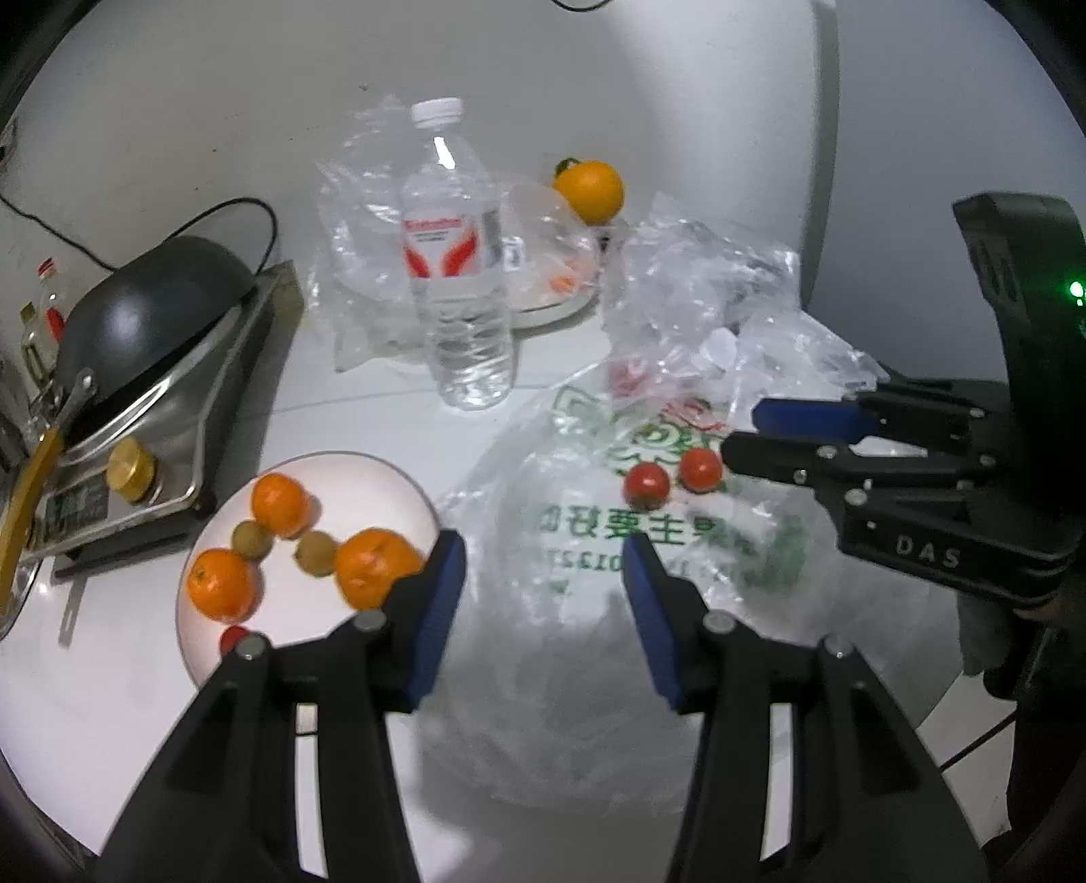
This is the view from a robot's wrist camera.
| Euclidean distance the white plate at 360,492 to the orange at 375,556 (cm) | 7.6 |
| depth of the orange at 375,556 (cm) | 17.4 |
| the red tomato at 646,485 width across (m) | 0.027 |
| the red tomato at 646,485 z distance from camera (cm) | 22.8 |
